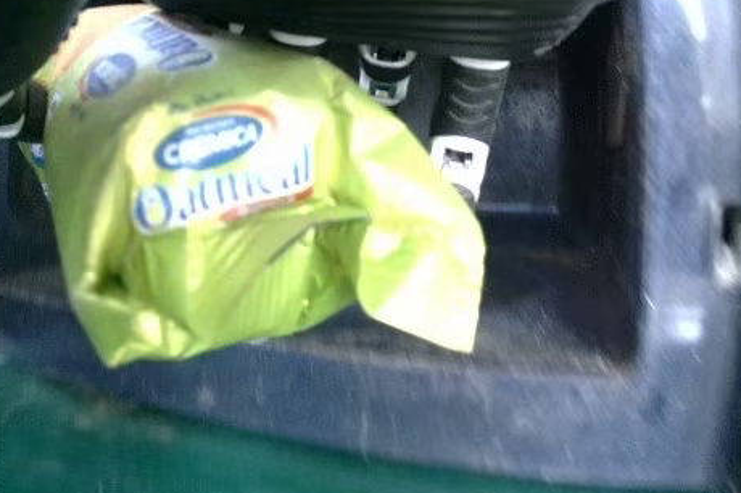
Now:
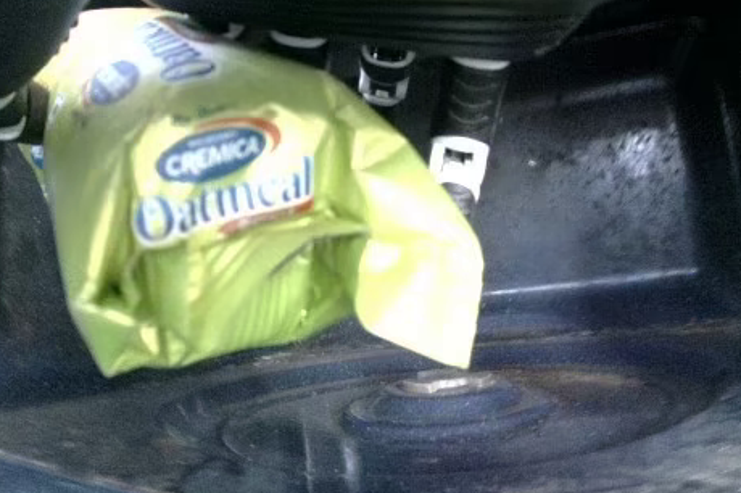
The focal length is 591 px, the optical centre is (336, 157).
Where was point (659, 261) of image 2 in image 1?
[532, 196]
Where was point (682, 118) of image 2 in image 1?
[569, 85]
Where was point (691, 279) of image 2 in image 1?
[555, 215]
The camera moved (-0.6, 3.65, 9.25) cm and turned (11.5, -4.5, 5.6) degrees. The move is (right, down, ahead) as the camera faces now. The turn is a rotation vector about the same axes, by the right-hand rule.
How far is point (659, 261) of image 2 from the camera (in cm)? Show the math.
Match in image 1: (532, 196)
Lens distortion: too large to triangulate
Depth by eye ≈ 33.2 cm
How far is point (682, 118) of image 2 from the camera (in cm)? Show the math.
Match in image 1: (569, 85)
Lens distortion: too large to triangulate
Depth by eye ≈ 33.7 cm
